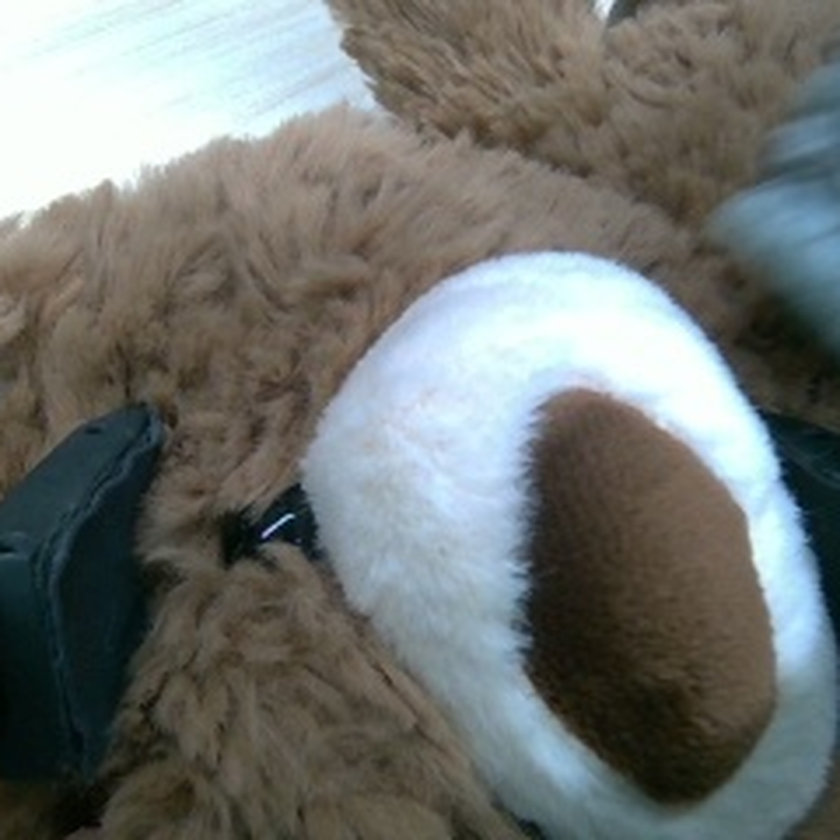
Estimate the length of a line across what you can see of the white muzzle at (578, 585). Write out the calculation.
Physical size ≈ 4.5 cm
Edge pixels: (434, 695), (768, 441)
Size in the image = √((768 − 434)² + (695 − 441)²) = 420 px
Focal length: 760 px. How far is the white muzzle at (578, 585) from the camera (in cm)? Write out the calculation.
Depth = focal length × physical size ÷ size in the image = 760 × 4.5 ÷ 420 = 8.1 cm
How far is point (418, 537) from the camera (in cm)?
7.6
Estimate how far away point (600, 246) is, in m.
0.121
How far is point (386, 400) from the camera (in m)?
0.081
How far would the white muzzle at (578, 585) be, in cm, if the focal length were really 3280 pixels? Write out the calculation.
Depth = focal length × physical size ÷ size in the image = 3280 × 4.5 ÷ 420 = 35.1 cm
